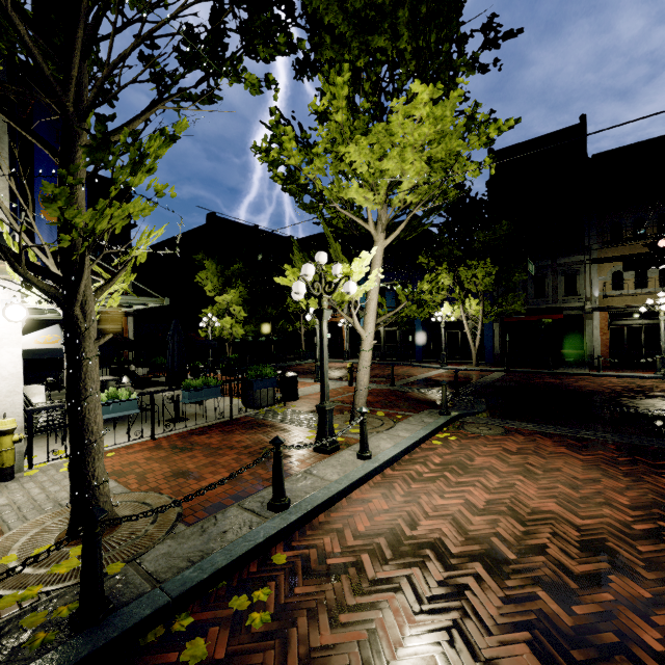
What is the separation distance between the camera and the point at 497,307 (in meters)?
20.6

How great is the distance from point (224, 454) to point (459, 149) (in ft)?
23.1

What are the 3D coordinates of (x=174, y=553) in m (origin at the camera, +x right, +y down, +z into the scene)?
(-1.59, 2.21, 3.33)

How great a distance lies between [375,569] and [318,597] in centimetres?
63

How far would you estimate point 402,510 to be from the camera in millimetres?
4289

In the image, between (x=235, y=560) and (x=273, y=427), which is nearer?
(x=235, y=560)

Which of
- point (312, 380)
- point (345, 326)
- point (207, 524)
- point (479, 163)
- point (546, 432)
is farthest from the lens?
point (345, 326)

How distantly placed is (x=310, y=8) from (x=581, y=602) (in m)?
8.72

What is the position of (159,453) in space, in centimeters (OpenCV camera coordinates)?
(-329, 230, 632)

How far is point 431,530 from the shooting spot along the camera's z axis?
151 inches

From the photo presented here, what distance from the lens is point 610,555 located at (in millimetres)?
3352

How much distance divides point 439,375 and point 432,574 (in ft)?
49.4

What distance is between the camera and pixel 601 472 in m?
5.29

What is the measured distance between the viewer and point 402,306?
26.9 ft

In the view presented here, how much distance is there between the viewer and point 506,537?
368 cm

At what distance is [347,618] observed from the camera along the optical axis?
268 cm

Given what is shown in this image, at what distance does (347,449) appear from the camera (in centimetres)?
621

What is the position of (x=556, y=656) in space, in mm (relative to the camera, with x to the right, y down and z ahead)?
(1569, 2268, 2330)

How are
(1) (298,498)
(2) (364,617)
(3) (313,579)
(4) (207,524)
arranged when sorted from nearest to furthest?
(2) (364,617) < (3) (313,579) < (4) (207,524) < (1) (298,498)

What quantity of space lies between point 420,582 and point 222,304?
20.8 m

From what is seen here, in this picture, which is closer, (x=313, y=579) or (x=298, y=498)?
(x=313, y=579)

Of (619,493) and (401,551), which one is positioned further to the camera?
(619,493)

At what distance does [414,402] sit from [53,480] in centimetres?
865
